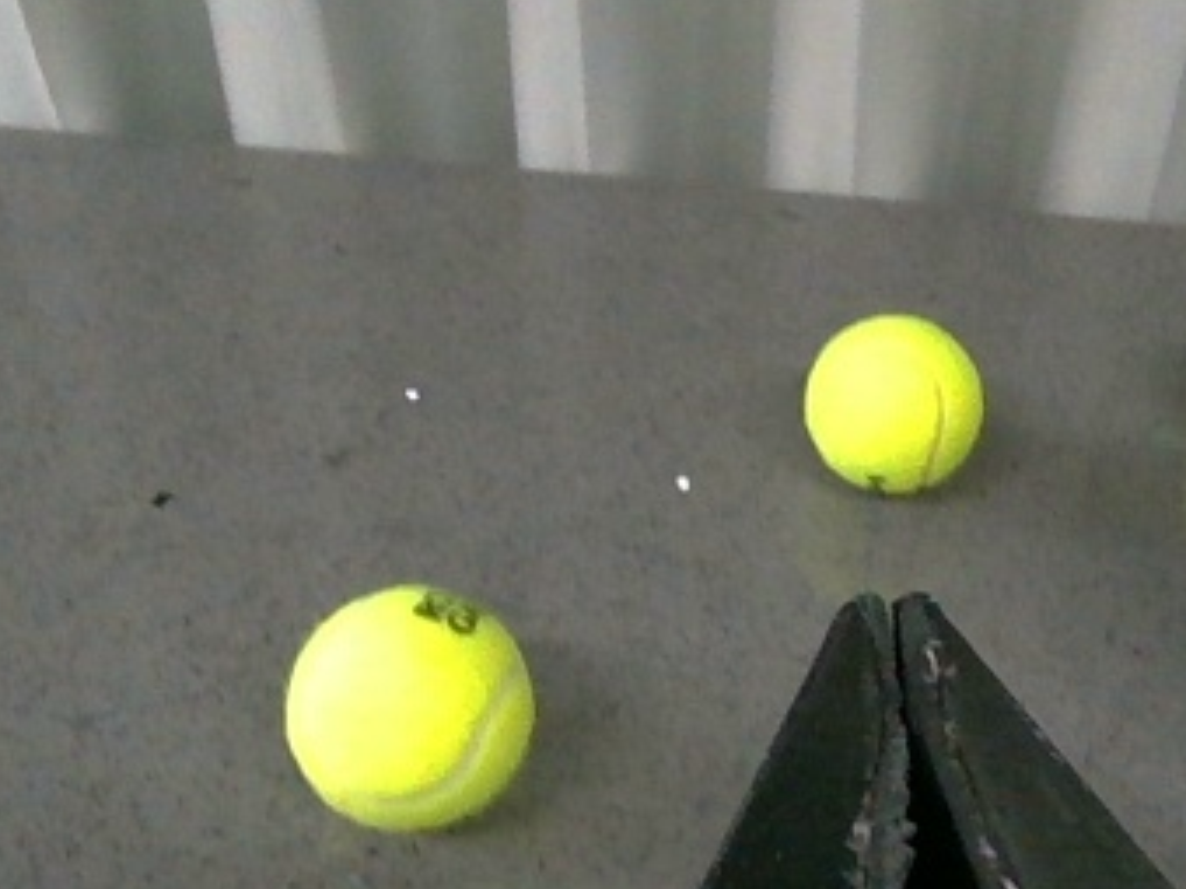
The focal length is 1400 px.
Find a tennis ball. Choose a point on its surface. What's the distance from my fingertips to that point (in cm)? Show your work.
Where the fingertips would meet: at (862, 658), depth ≈ 10.2 cm
Tennis ball: at (411, 691), depth ≈ 37.1 cm
Forward = object depth − fingertip depth = 37.1 − 10.2 = 26.9 cm
Right of the fingertips ≈ -9.6 cm
Down from the fingertips ≈ 6.6 cm
Total distance = √(forward² + right² + down²) = √(26.9² + (-9.6)² + 6.6²) = 29.3 cm
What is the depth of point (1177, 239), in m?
0.728
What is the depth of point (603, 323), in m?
0.629
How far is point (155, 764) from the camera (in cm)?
41.5
